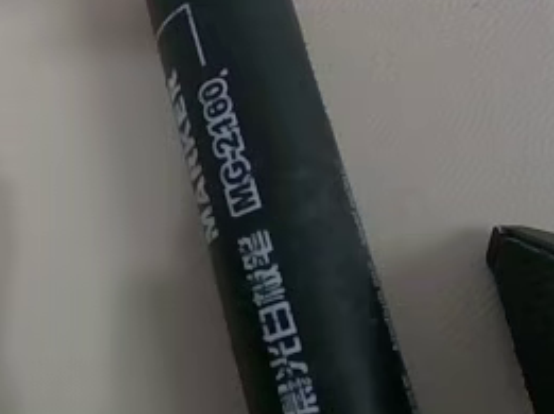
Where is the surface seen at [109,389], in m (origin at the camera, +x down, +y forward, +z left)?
(0.023, 0.105, 0.021)

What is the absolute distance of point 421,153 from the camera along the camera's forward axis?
111 mm

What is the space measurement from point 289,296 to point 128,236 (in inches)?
1.09

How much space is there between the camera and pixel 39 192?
11.3 centimetres

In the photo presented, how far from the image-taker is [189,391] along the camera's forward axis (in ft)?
0.343

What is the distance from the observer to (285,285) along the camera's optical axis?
9.4 cm

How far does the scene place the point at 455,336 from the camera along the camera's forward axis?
0.105m

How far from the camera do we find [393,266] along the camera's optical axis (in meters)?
0.108

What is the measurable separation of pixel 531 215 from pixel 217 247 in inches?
1.55

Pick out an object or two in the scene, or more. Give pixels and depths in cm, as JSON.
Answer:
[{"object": "red marker", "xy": [281, 289], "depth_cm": 9.4}]

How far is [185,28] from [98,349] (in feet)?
0.139

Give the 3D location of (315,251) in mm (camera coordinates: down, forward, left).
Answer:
(5, 95, -4)

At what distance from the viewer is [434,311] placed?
0.106 meters

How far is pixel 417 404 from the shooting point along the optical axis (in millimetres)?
96
